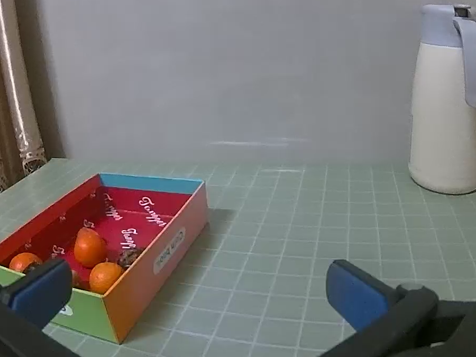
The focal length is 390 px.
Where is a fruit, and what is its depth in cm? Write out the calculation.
Pixel: (91, 248)
Edge pixels: (73, 247), (107, 247)
Span in pixels = 107 - 73 = 34 px
Actual span ≈ 3.8 cm
Distance = focal length · actual span / span in pixels = 390 · 3.8 / 34 = 43.6 cm
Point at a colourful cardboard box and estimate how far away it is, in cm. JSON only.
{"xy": [93, 206], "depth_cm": 53.2}
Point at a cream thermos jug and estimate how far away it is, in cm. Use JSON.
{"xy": [452, 91], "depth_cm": 42.7}
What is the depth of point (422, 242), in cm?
39.2
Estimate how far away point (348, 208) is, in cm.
49.0
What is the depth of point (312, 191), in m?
0.553
